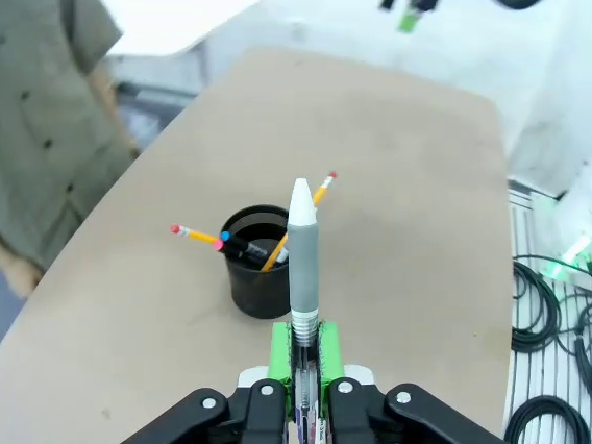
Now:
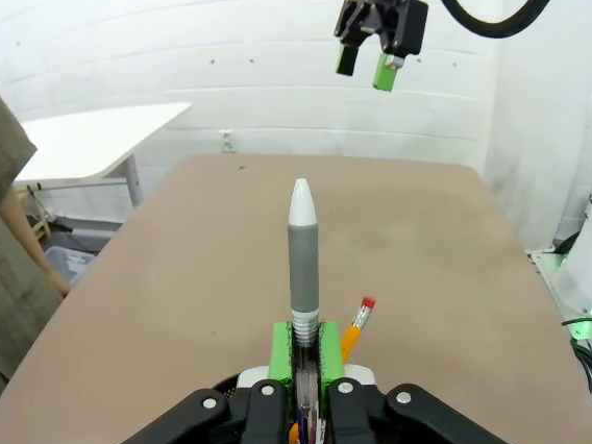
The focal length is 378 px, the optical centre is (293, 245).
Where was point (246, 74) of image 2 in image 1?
out of view
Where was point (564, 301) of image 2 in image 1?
[542, 238]
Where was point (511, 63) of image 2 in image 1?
[575, 19]
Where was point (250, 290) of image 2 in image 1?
[280, 162]
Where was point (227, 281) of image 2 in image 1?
[264, 153]
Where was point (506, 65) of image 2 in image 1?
[570, 19]
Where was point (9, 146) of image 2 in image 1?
[100, 30]
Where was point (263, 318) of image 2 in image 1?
[284, 183]
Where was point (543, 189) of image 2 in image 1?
[584, 144]
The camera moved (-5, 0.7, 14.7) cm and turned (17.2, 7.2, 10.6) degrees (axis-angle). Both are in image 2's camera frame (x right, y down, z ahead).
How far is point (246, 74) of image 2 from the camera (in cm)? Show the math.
Match in image 1: out of view, so can't triangulate
Estimated depth ≈ 152.5 cm
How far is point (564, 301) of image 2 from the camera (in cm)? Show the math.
Match in image 1: (542, 238)
Lens distortion: too large to triangulate
Estimated depth ≈ 54.1 cm
